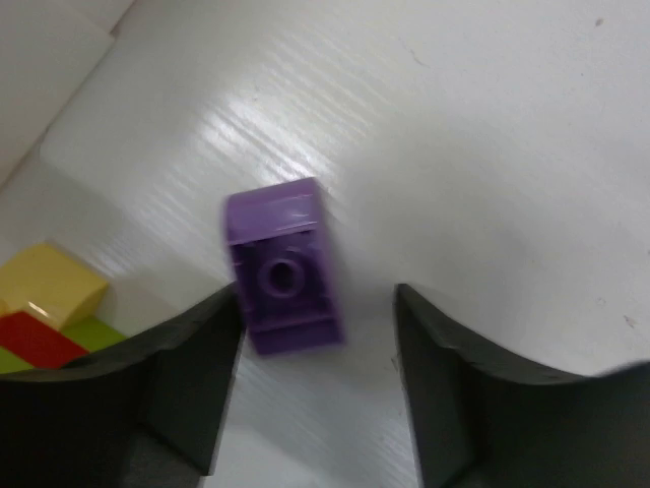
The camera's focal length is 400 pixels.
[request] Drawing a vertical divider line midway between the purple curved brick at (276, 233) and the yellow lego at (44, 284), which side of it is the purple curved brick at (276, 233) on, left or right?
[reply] right
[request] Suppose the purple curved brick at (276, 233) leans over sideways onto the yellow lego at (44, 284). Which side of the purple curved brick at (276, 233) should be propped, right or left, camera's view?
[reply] left
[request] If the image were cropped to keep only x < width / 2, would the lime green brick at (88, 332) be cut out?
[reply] no
